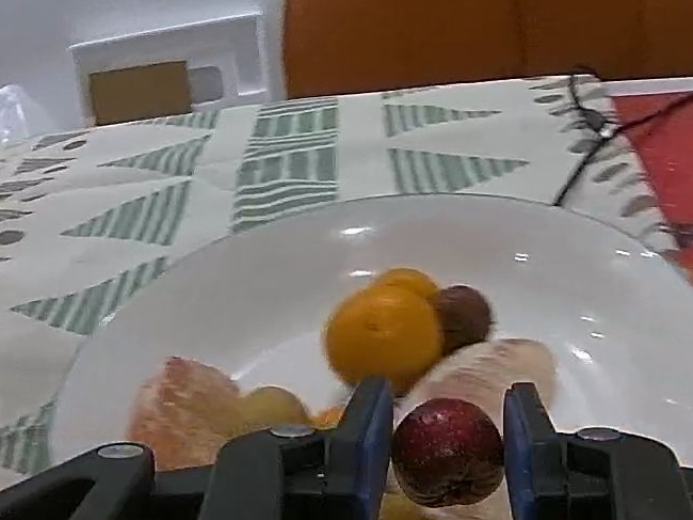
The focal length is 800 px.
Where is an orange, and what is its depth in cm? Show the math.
Position in the image: (386, 332)
Endpoints: (326, 326), (440, 347)
Apparent span = √((440 − 326)² + (347 − 326)²) = 116 px
True span ≈ 3.8 cm
Distance from the camera = focal length × true span ÷ apparent span = 800 × 3.8 ÷ 116 = 26.2 cm
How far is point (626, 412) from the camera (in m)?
0.23
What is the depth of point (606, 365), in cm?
24.9
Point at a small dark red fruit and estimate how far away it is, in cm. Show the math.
Position in the image: (445, 447)
Endpoints: (441, 398), (453, 504)
Apparent span = √((453 − 441)² + (504 − 398)²) = 107 px
True span ≈ 1.7 cm
Distance from the camera = focal length × true span ÷ apparent span = 800 × 1.7 ÷ 107 = 12.7 cm
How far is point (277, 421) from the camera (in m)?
0.23
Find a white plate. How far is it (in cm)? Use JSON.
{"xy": [641, 357], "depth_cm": 24.0}
